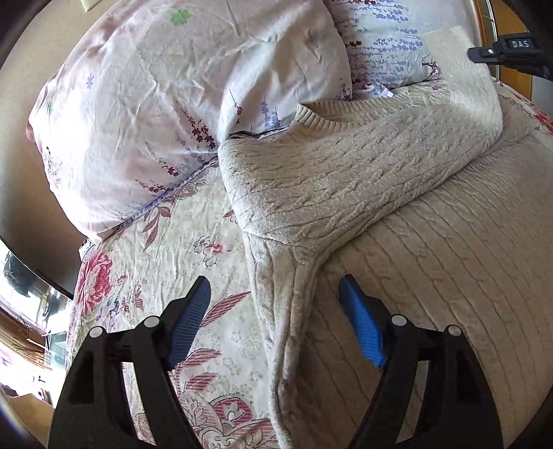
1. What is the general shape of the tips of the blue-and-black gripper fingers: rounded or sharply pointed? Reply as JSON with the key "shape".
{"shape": "rounded"}
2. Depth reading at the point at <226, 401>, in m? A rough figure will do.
0.10
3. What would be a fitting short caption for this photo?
Robot grippers handling a sweater on a bed
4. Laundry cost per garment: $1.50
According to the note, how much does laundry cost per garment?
Laundry costs $1.50 per garment.
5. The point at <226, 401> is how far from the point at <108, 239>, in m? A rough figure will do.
0.32
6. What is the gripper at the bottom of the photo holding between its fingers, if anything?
Nothing
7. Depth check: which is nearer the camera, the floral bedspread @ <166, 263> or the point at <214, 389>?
point at <214, 389>
